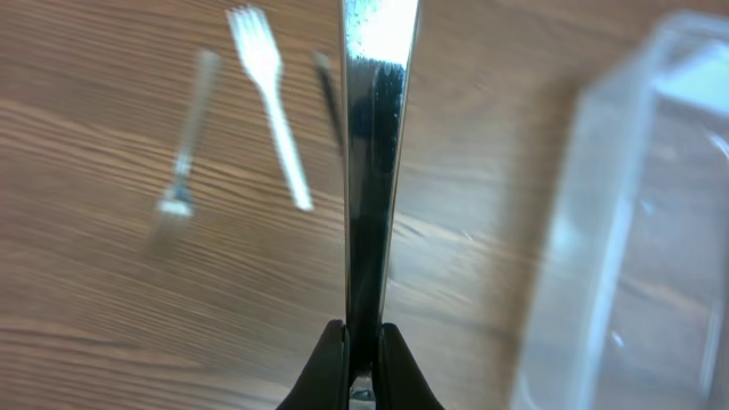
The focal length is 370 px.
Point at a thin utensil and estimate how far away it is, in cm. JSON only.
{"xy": [175, 201], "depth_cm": 30.5}
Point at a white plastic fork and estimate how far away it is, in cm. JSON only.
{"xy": [259, 56], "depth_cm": 31.7}
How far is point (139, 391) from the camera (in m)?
0.29
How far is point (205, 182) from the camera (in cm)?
30.7
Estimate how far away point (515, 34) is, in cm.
33.0
